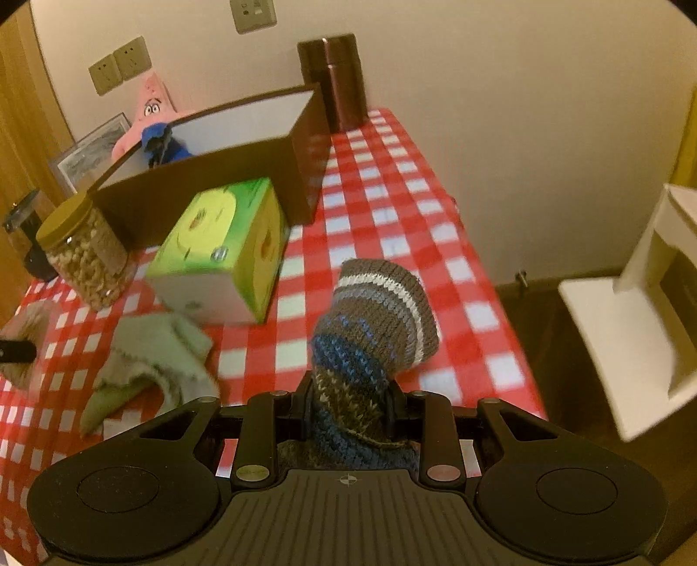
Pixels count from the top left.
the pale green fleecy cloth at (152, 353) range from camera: 24.5 centimeters
